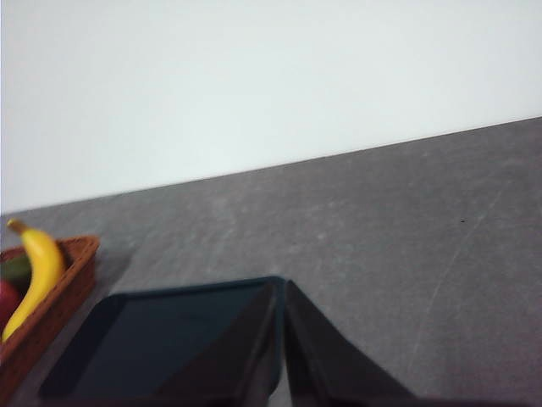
Q: fingertip offset to the basket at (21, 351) in gripper frame? Report lengths in m. Answer in a sentence.
Answer:
The gripper-frame move from the fingertips to the basket is 0.285 meters to the left, 0.236 meters down and 0.232 meters forward.
